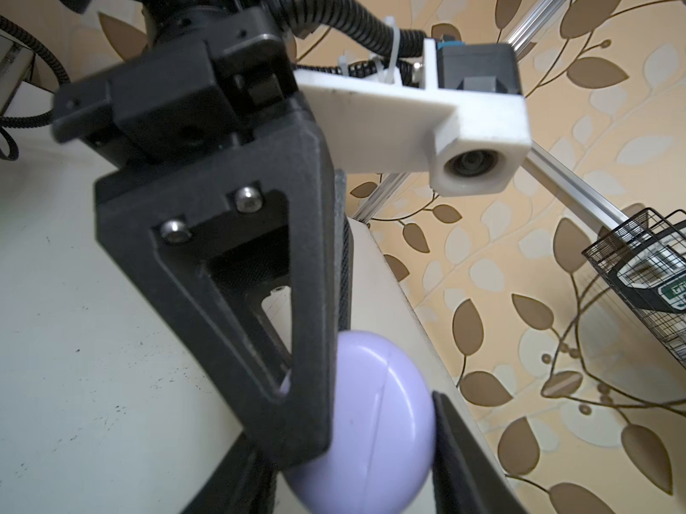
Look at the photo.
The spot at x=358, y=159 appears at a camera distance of 0.127 m.
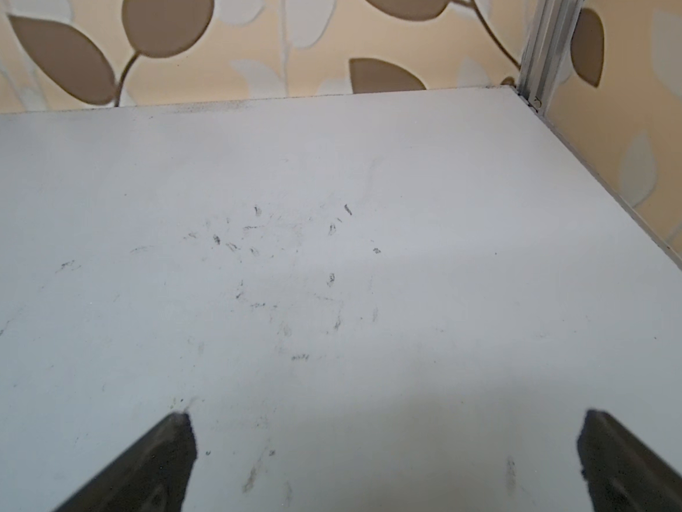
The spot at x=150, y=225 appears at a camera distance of 0.313 m.
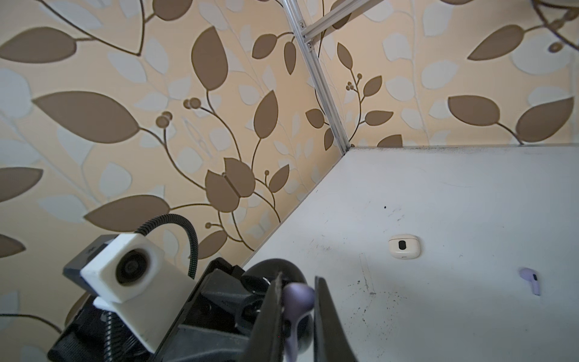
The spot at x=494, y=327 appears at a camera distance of 0.264 m.
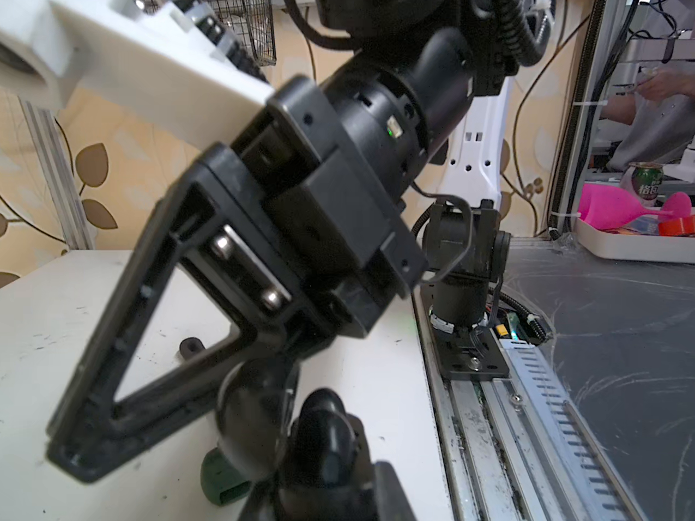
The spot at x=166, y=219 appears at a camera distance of 0.093 m.
